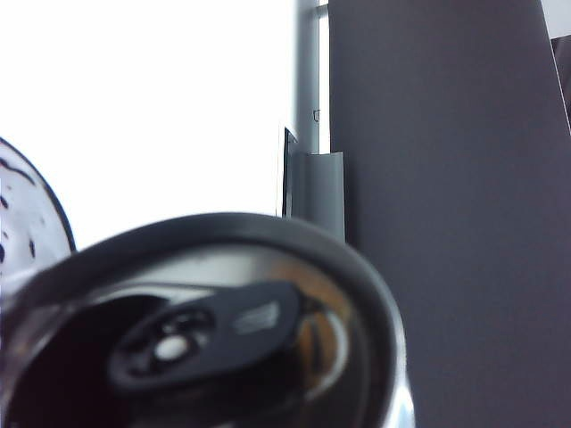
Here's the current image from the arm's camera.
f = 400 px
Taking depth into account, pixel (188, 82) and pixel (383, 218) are 32.6 cm apart.
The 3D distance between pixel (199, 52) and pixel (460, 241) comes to 37.6 cm.
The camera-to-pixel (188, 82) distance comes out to 34.2 cm.
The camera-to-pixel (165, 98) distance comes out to 31.1 cm.
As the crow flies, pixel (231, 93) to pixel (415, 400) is 40.5 cm.
